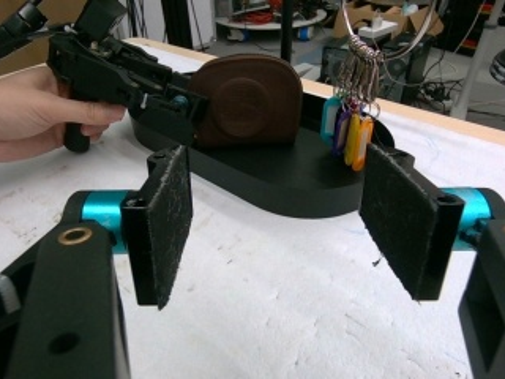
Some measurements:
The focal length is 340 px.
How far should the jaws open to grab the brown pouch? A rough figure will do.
3 inches.

